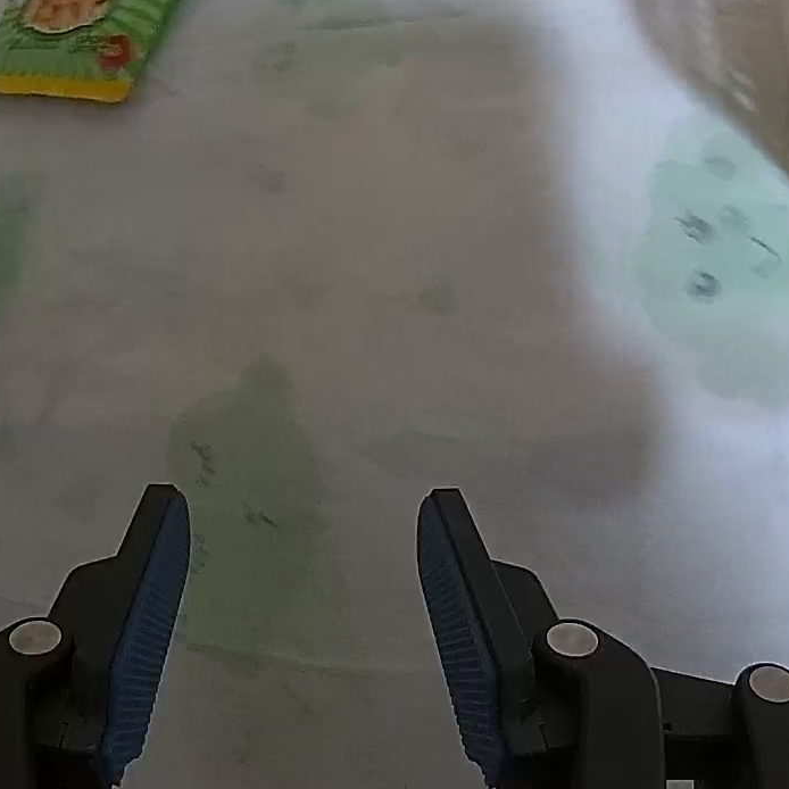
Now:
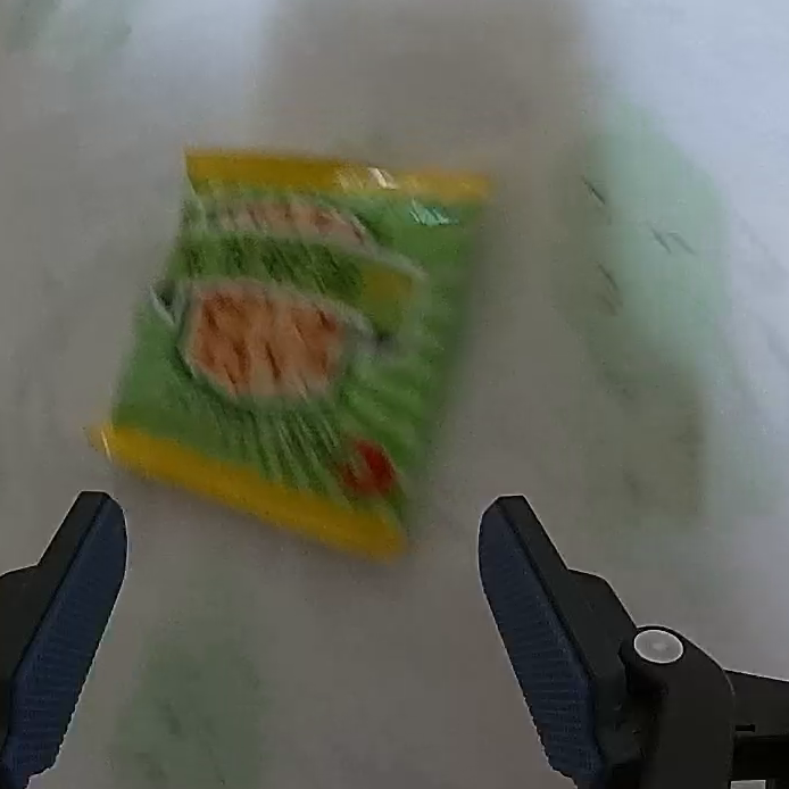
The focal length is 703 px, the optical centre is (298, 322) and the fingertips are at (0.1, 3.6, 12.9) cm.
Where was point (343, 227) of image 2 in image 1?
out of view
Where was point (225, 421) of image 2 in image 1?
[40, 48]
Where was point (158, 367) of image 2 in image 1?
[8, 32]
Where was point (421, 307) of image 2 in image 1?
out of view
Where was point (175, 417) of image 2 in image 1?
[11, 56]
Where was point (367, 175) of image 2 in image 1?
out of view
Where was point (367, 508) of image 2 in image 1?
[114, 76]
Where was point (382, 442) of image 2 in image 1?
[128, 33]
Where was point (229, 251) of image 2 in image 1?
out of view
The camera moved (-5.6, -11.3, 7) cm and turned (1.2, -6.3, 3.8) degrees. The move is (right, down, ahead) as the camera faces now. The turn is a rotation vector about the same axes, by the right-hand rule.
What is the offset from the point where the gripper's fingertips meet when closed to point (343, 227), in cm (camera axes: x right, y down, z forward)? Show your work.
Same point in image 1: out of view, so can't triangulate
Depth by eye ≈ 16.5 cm
Right of the camera = (x - centre x) · depth / focal length = (343 - 298) · 16.5 / 703 = 1.1 cm
Down from the camera = (y - centre y) · depth / focal length = (227 - 322) · 16.5 / 703 = -2.2 cm
From the fingertips = (right, down, depth) - fingertips = (1.1, -2.2, 16.5) - (0.1, 3.6, 12.9) = (1.0, -5.8, 3.6) cm
Between the fingers? no
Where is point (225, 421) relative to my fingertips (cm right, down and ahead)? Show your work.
Same point in image 1: (40, 48)
Lens distortion: too large to triangulate
Depth by eye ≈ 16.9 cm
Right of the camera = (x - centre x) · depth / focal length = (225 - 298) · 16.9 / 703 = -1.8 cm
Down from the camera = (y - centre y) · depth / focal length = (421 - 322) · 16.9 / 703 = 2.4 cm
From the fingertips = (right, down, depth) - fingertips = (-1.8, 2.4, 16.9) - (0.1, 3.6, 12.9) = (-1.9, -1.2, 4.0) cm
Between the fingers? no
